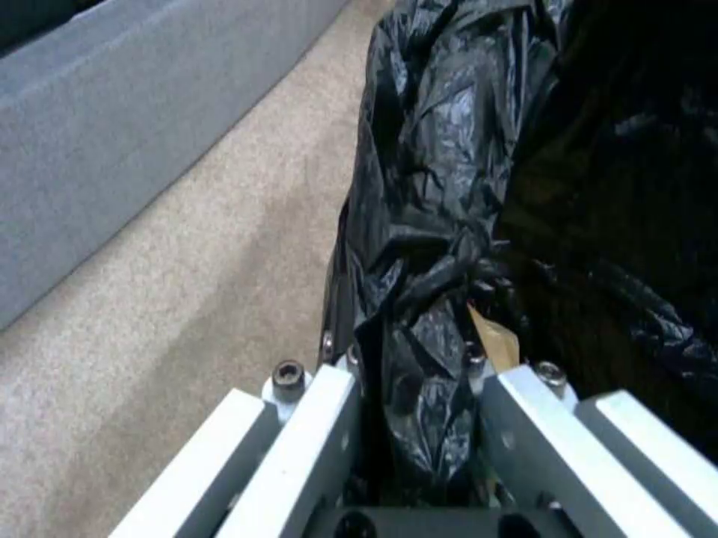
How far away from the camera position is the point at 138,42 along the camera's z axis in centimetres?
38.8

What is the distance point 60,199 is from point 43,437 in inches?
7.12

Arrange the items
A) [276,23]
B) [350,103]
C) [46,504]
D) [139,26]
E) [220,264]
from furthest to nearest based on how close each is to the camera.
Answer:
[350,103], [276,23], [220,264], [139,26], [46,504]

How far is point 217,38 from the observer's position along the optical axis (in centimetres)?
47.8

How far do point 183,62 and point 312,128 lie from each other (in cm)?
21.3

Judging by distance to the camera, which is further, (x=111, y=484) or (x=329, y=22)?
(x=329, y=22)

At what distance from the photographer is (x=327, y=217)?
529 mm

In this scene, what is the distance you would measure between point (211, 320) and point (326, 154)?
269mm

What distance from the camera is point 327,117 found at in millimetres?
623

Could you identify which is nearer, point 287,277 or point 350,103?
point 287,277

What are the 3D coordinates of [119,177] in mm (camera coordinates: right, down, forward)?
(-283, -81, 428)

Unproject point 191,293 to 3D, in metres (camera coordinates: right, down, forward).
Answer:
(-0.205, 0.023, 0.445)

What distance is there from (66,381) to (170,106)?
0.26m

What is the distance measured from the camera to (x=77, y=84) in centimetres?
34.9

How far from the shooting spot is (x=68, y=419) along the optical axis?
14.36 inches

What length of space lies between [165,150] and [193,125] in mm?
48

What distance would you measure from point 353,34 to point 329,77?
13.0 centimetres

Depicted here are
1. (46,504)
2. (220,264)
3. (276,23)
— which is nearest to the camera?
(46,504)

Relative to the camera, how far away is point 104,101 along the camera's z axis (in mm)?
378

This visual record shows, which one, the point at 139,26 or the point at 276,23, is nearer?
the point at 139,26

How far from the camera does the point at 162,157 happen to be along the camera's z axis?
473mm

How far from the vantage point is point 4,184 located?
0.33m

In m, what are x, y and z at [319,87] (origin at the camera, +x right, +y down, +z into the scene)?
(-0.070, -0.246, 0.658)
